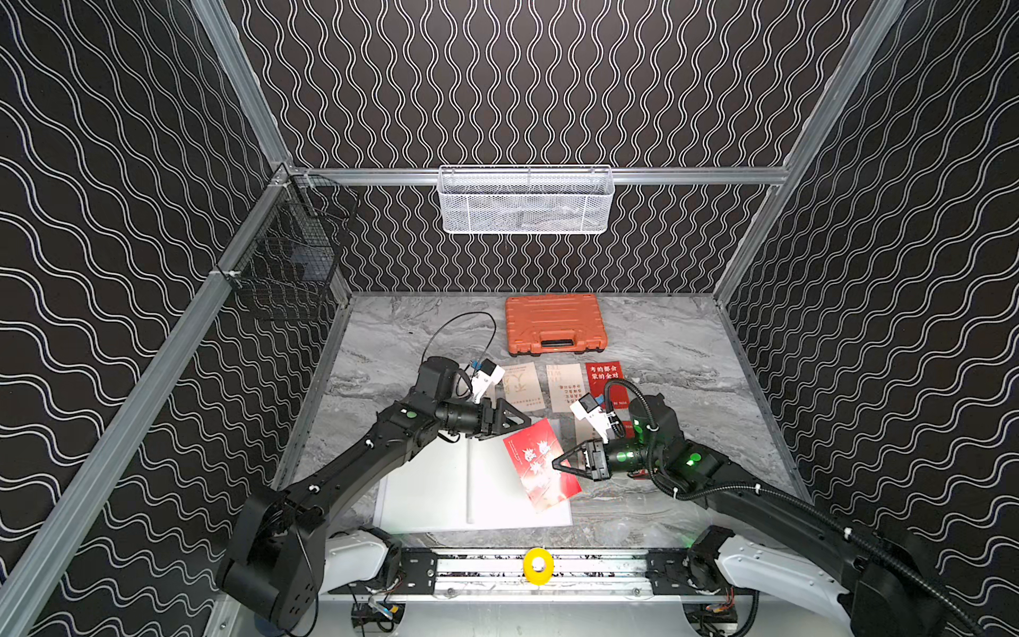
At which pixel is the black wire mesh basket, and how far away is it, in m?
(285, 267), 0.958 m
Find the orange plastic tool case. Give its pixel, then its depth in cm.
(544, 325), 110.4 cm
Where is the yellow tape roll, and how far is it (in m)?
(535, 578), 0.750 m
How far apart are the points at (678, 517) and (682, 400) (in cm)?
29.5
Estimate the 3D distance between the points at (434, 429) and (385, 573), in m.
0.265
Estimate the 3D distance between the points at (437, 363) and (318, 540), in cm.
31.4
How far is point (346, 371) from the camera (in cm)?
106.1
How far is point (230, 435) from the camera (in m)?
0.766
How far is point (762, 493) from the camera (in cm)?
52.5
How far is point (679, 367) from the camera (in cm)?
106.7
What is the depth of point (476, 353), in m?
1.098
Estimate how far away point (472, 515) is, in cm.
82.5
